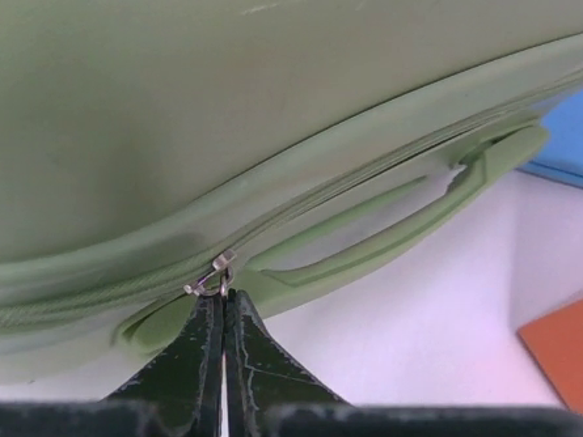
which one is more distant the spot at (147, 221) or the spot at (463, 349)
the spot at (463, 349)
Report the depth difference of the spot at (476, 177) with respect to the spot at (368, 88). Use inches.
approximately 4.3 inches
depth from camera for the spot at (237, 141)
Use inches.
approximately 4.8 inches
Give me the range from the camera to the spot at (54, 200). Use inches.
approximately 4.0 inches
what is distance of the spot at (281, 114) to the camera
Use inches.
approximately 4.9 inches
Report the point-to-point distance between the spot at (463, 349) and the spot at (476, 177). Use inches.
approximately 3.9 inches
